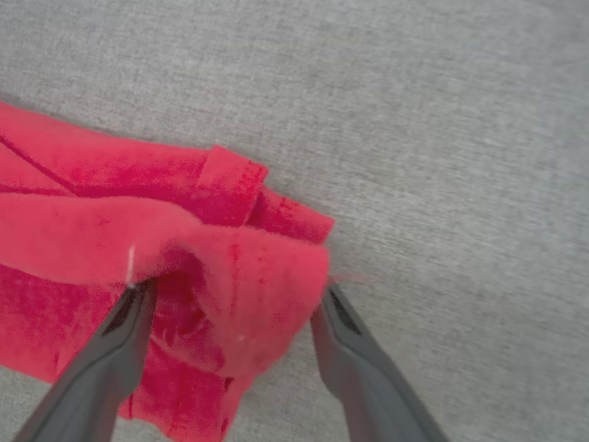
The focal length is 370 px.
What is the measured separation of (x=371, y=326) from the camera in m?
0.14

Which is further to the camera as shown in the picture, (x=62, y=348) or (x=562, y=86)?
(x=562, y=86)

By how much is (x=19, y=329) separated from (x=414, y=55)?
6.85 inches

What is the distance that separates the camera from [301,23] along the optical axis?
14.3 centimetres

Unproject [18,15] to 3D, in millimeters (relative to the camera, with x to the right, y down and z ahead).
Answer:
(-117, -89, 138)

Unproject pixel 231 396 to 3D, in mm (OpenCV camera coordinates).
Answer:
(-21, 58, 123)

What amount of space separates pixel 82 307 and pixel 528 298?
0.15 metres

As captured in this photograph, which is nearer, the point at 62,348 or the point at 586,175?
the point at 62,348

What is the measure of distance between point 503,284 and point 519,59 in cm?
7.9

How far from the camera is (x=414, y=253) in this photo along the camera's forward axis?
139 millimetres

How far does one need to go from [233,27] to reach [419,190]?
92mm

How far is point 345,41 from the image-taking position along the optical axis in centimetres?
14.4

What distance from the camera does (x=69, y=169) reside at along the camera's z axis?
120 mm

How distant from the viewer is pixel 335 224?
0.14 metres

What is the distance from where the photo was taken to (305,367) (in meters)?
0.14

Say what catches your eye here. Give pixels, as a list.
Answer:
- red hem [238,280]

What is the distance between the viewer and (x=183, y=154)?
124mm
